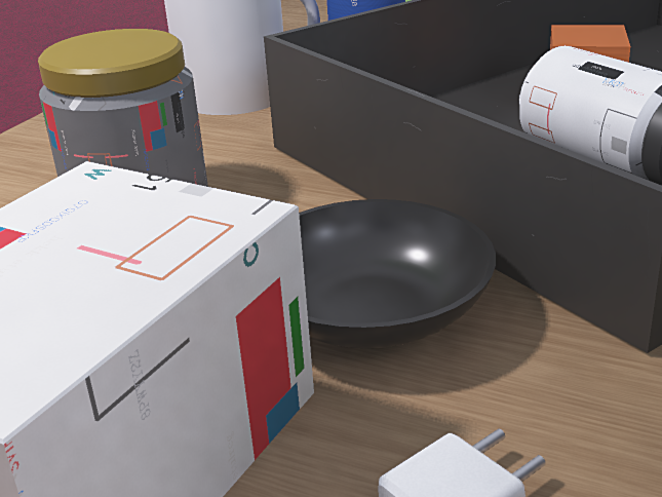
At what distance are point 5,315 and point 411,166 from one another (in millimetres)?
255

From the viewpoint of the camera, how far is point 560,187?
0.387 metres

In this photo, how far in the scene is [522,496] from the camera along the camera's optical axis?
0.298 metres

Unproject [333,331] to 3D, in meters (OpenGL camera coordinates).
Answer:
(0.001, -0.034, -0.363)

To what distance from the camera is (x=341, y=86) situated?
50.4cm

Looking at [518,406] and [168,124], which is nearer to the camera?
[518,406]

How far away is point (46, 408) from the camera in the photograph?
234 mm

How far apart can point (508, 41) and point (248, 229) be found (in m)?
0.431

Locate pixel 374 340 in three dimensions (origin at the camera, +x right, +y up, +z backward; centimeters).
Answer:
(1.8, -3.8, -36.5)

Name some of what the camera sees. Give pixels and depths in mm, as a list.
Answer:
- bowl (389, 270): 444 mm
- jar (122, 104): 453 mm
- charger (455, 493): 295 mm

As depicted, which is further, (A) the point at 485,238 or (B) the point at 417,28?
(B) the point at 417,28

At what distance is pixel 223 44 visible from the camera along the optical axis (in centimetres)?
63.2

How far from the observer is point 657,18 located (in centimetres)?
77.7

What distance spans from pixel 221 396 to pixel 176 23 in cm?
40.0

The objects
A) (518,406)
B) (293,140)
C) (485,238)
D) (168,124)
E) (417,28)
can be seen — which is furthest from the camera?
(417,28)

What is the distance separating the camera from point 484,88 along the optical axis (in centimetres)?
66.2

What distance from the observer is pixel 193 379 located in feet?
0.951

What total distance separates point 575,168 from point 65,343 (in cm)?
22.4
